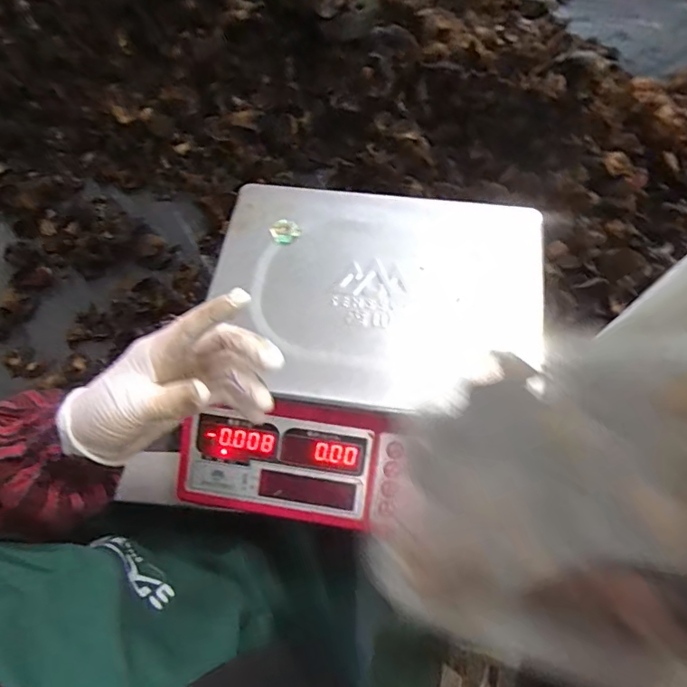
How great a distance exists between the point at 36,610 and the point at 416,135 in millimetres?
582

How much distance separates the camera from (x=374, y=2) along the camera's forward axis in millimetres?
613

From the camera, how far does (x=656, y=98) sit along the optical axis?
576mm

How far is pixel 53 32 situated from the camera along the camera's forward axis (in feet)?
2.200

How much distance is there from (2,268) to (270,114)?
37.7 cm

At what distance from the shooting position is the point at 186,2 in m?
0.643

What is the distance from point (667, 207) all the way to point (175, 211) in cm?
57.7

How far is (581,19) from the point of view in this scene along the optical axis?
776mm

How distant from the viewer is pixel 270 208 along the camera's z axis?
0.505 m

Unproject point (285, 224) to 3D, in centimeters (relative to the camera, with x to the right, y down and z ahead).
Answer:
(-5.6, -11.4, 49.6)

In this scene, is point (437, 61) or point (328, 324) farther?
point (437, 61)

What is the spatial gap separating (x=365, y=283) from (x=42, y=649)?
1.114 feet

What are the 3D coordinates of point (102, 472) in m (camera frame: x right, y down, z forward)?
(-0.176, 0.094, 0.377)

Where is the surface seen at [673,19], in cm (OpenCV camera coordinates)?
(49.8, -48.9, 78.8)

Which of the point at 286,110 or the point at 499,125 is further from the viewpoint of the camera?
the point at 286,110

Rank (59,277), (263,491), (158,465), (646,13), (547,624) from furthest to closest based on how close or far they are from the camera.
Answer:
(646,13) → (59,277) → (158,465) → (263,491) → (547,624)

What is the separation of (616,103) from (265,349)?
489 mm

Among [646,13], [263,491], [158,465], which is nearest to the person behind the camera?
[263,491]

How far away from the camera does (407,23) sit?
1.947 feet

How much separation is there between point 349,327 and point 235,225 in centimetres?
15.6

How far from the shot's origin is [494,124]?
60.2cm

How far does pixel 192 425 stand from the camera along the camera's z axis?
17.88 inches

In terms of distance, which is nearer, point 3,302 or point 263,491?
point 263,491
